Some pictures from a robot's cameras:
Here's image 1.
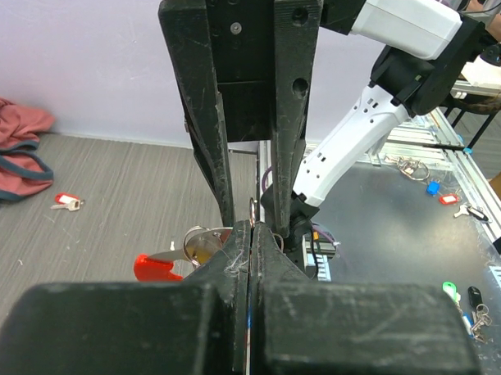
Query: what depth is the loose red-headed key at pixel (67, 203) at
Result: 24.2 in
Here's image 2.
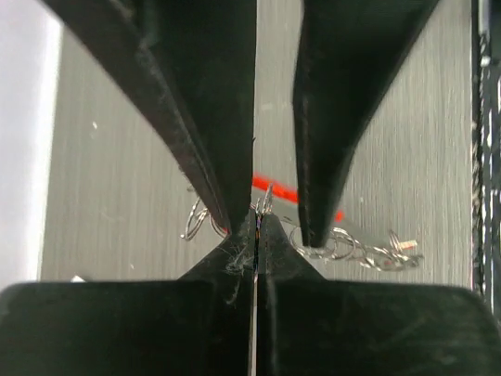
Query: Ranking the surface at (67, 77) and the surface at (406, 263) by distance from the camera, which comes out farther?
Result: The surface at (67, 77)
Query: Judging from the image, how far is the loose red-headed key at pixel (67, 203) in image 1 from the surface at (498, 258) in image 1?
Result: 34.2 in
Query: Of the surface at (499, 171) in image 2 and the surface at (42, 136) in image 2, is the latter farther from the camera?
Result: Yes
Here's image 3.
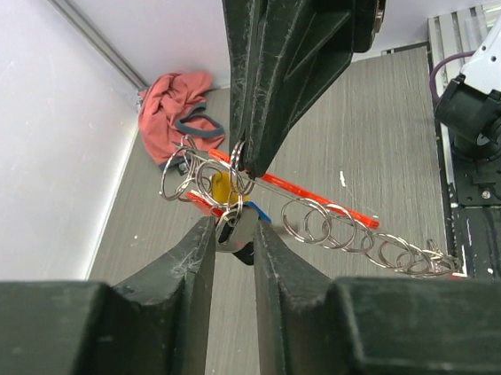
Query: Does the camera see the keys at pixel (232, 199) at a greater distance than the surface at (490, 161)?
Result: No
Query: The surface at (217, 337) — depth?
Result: 22.7 in
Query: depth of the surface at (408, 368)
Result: 1.2 in
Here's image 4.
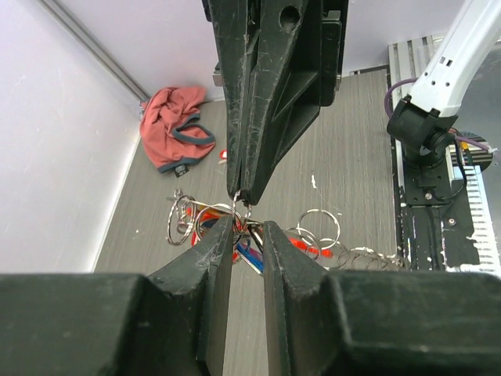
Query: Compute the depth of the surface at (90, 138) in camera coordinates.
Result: 32.0 in
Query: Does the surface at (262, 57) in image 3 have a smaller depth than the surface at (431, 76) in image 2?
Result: Yes
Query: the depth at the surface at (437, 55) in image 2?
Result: 17.5 in
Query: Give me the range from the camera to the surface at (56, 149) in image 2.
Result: 27.0 in
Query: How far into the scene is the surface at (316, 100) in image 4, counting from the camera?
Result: 6.9 in
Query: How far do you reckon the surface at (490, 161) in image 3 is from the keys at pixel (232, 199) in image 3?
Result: 20.4 in
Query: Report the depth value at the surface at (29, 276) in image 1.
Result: 20.2 in
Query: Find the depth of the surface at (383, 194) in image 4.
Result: 22.3 in
